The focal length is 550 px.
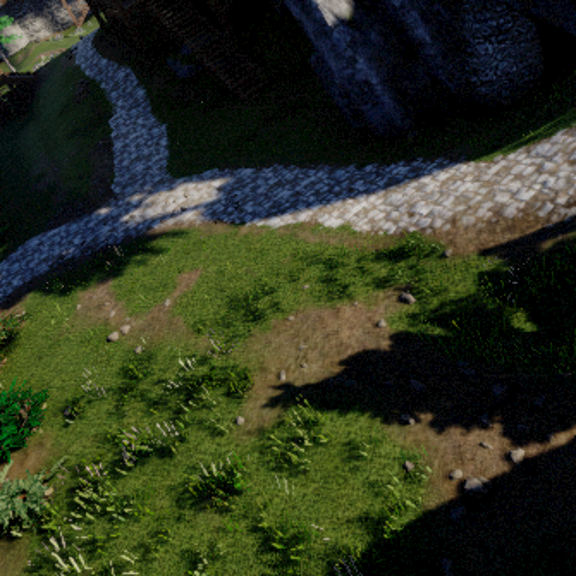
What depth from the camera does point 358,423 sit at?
37.4ft

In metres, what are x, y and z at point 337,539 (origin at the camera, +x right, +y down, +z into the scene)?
(0.81, 4.16, 10.08)

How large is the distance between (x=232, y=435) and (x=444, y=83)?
42.3 feet

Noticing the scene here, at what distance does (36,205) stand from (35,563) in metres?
18.0

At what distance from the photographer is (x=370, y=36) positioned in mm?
16866

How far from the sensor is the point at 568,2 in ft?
44.1

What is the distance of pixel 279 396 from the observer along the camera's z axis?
1261 cm

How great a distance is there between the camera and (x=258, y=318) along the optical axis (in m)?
14.8

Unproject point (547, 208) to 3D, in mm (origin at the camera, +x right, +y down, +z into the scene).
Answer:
(5876, -1869, 12711)

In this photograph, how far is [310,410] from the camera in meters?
12.0

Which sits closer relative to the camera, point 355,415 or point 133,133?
point 355,415

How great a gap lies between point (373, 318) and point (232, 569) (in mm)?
5944

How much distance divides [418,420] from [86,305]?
1179 cm

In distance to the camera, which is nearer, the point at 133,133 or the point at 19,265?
the point at 19,265

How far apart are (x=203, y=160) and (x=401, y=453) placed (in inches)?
611

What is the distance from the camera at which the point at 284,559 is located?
10.2m

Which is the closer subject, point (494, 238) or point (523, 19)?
point (494, 238)

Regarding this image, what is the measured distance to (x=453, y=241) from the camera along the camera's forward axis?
13.7m

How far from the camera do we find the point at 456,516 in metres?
9.58

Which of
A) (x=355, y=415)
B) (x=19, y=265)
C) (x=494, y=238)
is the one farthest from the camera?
(x=19, y=265)

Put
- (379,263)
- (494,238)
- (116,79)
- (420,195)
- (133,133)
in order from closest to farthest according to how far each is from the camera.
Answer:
1. (494,238)
2. (379,263)
3. (420,195)
4. (133,133)
5. (116,79)

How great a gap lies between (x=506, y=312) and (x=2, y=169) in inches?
1192

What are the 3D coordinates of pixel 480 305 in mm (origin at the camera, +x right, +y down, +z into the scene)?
(4178, 291, 12430)
